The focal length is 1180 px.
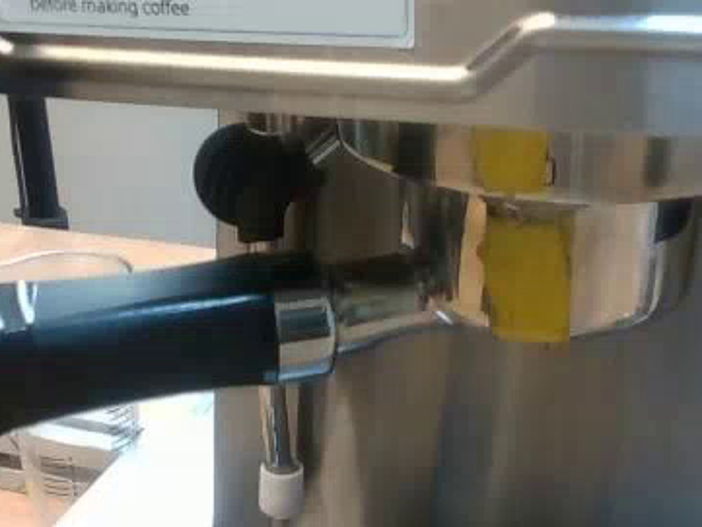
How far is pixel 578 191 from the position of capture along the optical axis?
0.198 metres

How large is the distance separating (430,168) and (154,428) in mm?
266

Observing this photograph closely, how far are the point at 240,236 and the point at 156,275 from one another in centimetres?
7.9

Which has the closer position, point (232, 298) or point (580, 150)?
point (580, 150)

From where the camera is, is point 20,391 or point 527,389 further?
point 527,389

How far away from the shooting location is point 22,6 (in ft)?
0.631

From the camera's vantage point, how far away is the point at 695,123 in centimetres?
17.0

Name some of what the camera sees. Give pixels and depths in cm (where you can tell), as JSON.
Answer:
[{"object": "measuring glass", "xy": [55, 428]}, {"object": "steam wand", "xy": [277, 440], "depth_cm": 33.5}, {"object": "metal holder", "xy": [559, 275], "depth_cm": 22.6}, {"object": "black knob", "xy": [247, 177], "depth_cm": 30.4}]

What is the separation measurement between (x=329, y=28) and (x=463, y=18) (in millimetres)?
20

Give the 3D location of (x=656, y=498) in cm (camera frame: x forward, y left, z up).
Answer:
(31.6, -8.2, -6.3)

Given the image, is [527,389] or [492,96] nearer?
[492,96]

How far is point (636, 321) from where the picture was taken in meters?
0.234

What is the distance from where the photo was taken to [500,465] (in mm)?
326

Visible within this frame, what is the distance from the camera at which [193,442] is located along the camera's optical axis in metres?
0.434

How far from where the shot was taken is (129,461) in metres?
0.422

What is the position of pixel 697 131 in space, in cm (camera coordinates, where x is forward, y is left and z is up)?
(17.1, -4.8, 1.8)

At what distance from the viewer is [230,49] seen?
0.186 m
